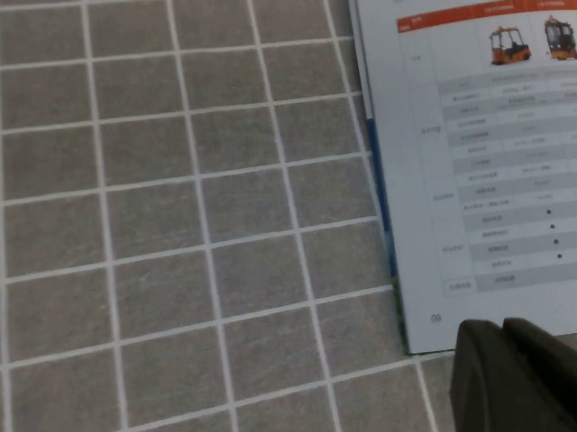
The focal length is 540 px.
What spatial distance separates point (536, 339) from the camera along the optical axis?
0.100 m

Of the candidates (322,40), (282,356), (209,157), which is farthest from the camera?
(322,40)

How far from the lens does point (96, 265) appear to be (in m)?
0.283

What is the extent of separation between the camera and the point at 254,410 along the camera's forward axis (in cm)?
27.0

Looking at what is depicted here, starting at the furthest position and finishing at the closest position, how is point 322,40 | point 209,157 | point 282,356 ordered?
point 322,40 → point 209,157 → point 282,356

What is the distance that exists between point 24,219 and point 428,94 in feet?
0.814

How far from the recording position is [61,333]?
10.52 inches

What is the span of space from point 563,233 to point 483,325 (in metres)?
0.239

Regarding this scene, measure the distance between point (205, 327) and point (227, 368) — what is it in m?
0.024

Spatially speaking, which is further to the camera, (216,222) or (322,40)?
(322,40)

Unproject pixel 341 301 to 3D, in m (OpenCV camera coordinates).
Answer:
(0.031, 0.043, 0.298)

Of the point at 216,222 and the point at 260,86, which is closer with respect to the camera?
the point at 216,222

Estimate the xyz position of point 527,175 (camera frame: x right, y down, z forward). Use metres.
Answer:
(0.143, -0.028, 0.324)

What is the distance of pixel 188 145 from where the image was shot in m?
0.318

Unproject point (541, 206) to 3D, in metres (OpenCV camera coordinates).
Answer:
(0.149, -0.010, 0.319)

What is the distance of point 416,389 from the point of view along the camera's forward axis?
0.947 ft

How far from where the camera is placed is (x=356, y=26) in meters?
0.371

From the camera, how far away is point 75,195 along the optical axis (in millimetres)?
295

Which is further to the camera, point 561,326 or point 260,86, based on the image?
point 260,86

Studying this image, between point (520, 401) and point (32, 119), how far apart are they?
11.87 inches

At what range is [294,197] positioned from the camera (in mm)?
317

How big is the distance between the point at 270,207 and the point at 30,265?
0.129 meters

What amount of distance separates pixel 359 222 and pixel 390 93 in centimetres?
9.3
